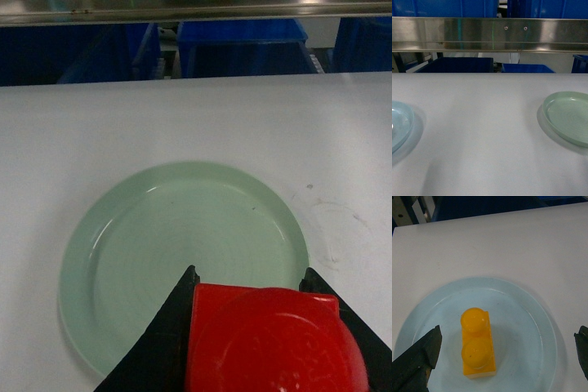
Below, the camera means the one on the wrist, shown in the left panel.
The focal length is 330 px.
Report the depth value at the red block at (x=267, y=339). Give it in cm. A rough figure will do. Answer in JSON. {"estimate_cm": 6}
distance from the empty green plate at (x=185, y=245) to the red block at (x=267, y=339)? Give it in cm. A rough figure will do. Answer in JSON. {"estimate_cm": 21}
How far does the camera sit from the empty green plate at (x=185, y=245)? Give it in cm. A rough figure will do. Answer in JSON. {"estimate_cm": 27}
